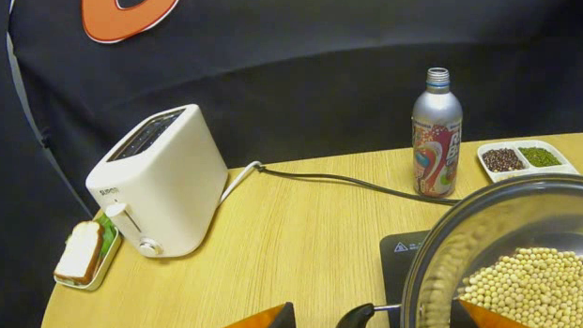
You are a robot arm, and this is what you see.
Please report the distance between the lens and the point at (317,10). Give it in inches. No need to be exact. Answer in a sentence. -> The camera sees the point at (317,10) at a depth of 18 inches.
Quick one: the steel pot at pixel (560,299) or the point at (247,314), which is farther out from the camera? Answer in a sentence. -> Measured from the camera, the farther of the point at (247,314) and the steel pot at pixel (560,299) is the point at (247,314).
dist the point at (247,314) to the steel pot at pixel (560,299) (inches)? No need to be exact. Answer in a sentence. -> The 3D distance between the point at (247,314) and the steel pot at pixel (560,299) comes to 12 inches.
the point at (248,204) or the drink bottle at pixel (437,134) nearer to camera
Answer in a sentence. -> Depth-wise, of the point at (248,204) and the drink bottle at pixel (437,134), the nearer is the drink bottle at pixel (437,134).
